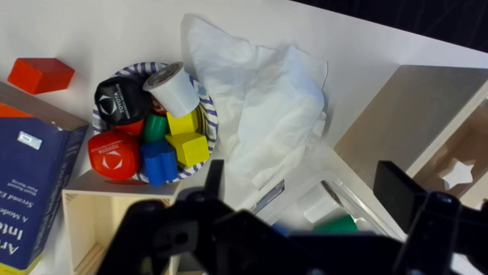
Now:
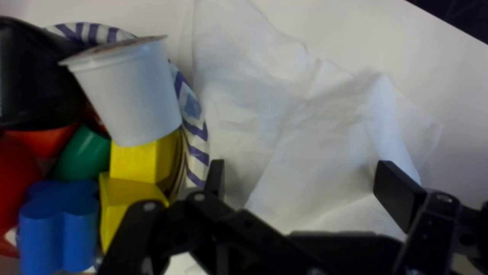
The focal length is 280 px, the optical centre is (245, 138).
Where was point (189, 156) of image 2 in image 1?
[206, 114]
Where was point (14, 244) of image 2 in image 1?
[138, 179]
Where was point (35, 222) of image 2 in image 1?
[152, 159]
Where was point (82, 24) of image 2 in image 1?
[136, 65]
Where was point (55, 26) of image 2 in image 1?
[123, 69]
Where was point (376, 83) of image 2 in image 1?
[288, 51]
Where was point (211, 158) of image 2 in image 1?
[217, 112]
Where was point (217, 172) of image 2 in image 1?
on the gripper
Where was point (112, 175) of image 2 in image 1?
[172, 134]
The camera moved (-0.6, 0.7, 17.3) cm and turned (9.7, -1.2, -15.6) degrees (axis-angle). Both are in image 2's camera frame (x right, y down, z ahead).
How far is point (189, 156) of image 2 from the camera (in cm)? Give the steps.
Match in image 1: (206, 114)
Lens distortion: small
With the camera's turn undone = (206, 114) rotated by (-9.7, 1.2, 15.6) degrees = (213, 152)
Disparity in x = 213 - 189 = 24 px
Pixels from centre = 213 - 245 = -32 px
Depth = (focal length * move right - pixels from centre * move ahead) / disparity = (280 * (-0.6) - (-32) * 17.3) / 24 = (-168 - (-553.6)) / 24 = 385.6 / 24 = 16.1 cm
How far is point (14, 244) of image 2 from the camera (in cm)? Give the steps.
Match in image 1: (138, 179)
Lens distortion: small
With the camera's turn undone = (138, 179) rotated by (-9.7, 1.2, 15.6) degrees = (128, 197)
Disparity in x = 128 - 14 = 114 px
Pixels from centre = 128 - 245 = -117 px
Depth = (focal length * move right - pixels from centre * move ahead) / disparity = (280 * (-0.6) - (-117) * 17.3) / 114 = (-168 - (-2024.1)) / 114 = 1856.1 / 114 = 16.3 cm
